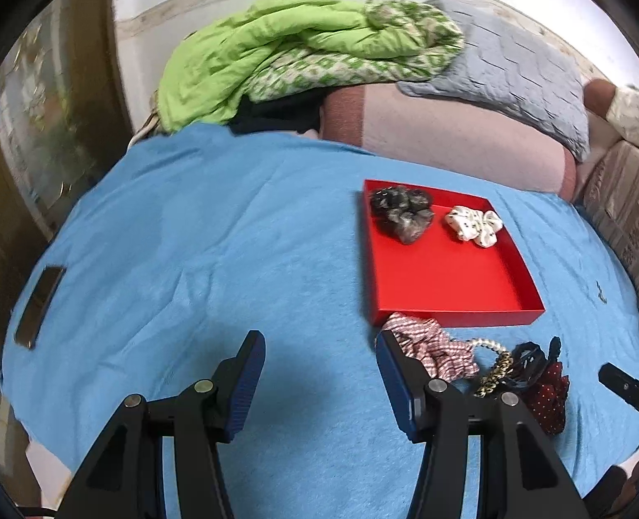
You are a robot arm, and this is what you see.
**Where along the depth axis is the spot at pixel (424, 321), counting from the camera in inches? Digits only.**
8.8

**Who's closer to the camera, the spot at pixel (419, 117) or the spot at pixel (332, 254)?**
spot at pixel (332, 254)

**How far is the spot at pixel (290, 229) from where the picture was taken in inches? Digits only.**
13.6

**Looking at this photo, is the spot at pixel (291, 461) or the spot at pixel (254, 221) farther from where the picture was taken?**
spot at pixel (254, 221)

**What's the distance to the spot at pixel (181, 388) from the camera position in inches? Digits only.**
7.5

